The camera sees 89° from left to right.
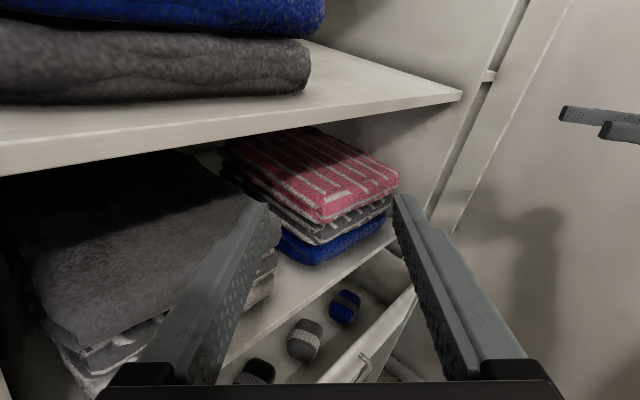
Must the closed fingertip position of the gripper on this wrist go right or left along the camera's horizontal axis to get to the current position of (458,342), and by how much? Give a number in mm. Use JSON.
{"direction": "right", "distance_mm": 27}

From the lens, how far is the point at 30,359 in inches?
14.61

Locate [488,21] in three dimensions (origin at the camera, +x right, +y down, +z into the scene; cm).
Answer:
(28.9, -30.6, 56.3)

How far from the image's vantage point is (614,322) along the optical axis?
29.83 inches

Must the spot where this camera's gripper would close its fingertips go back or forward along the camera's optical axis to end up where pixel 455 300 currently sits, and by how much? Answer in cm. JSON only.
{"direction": "back", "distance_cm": 7.9}

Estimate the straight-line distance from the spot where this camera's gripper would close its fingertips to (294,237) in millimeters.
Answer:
425

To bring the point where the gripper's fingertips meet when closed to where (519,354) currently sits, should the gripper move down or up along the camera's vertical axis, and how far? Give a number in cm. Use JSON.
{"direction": "down", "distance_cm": 2.7}

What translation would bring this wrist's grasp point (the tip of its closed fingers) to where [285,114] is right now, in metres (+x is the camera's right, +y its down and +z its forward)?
(-0.036, -0.081, 0.118)

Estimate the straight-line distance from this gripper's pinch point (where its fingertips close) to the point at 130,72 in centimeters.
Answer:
16.0

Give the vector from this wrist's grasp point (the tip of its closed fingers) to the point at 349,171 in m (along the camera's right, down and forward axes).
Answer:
(0.050, -0.061, 0.452)

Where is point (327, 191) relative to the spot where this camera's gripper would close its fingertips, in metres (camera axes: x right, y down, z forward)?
(0.007, -0.021, 0.368)

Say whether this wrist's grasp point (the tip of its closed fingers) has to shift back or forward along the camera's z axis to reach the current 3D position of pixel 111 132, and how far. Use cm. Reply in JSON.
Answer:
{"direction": "forward", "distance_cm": 1.9}

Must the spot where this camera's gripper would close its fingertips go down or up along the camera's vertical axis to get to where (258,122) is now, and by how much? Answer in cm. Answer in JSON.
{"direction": "up", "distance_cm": 7.0}

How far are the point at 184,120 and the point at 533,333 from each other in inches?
40.35

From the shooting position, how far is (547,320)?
0.850m

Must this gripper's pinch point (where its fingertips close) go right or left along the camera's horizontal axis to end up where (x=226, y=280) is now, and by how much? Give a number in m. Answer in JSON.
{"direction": "left", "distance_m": 0.036}

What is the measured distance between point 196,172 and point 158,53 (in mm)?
304

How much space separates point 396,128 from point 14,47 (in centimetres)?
65.3

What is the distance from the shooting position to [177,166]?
0.505m

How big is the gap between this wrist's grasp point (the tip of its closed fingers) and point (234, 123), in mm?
126
